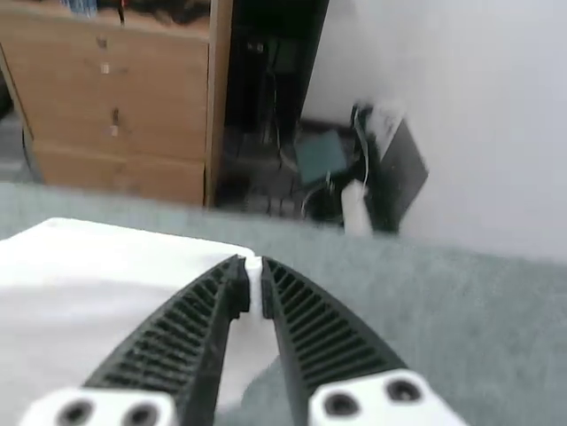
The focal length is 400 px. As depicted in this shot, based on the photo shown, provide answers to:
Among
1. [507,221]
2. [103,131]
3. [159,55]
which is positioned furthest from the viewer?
[103,131]

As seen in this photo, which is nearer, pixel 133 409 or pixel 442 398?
pixel 133 409

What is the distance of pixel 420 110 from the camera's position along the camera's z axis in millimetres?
1239

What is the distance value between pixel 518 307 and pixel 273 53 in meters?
1.255

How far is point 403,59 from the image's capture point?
1.453 meters

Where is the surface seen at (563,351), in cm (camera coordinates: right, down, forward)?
(24.4, 12.3, 34.1)

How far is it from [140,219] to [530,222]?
68.5 cm

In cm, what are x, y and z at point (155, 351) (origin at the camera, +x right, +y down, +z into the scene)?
(-2.7, 3.1, 8.8)

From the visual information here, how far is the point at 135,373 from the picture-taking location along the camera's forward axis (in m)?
0.082

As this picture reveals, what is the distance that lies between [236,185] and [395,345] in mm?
1134

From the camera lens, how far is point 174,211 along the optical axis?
37.0cm

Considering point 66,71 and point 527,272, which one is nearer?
point 527,272

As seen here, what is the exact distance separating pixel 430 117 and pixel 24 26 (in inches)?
42.96

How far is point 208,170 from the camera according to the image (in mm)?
1244

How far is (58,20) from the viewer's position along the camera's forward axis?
0.963 meters

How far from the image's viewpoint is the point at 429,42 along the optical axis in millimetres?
1272

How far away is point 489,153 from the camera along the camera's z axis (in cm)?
87.7

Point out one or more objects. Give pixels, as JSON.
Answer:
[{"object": "white shirt", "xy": [106, 292]}]
